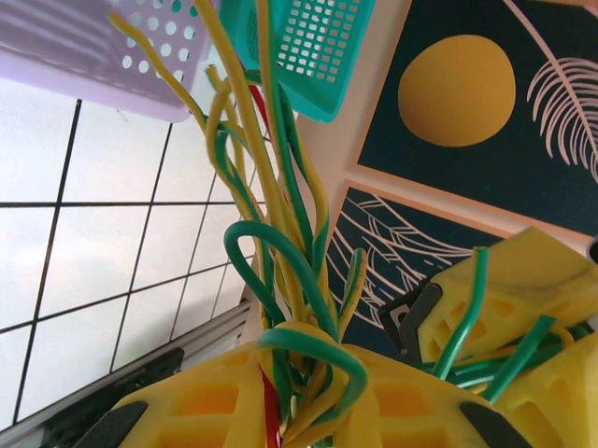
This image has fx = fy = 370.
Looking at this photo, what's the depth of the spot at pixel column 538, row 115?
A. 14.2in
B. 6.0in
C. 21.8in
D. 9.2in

C

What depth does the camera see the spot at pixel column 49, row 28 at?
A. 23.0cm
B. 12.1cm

A

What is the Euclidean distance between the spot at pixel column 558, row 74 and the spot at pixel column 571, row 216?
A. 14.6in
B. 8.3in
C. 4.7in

B

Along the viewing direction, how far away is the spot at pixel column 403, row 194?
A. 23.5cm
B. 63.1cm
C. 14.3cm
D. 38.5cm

B

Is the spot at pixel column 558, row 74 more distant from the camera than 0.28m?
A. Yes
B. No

A

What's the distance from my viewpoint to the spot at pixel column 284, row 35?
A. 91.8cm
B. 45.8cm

B

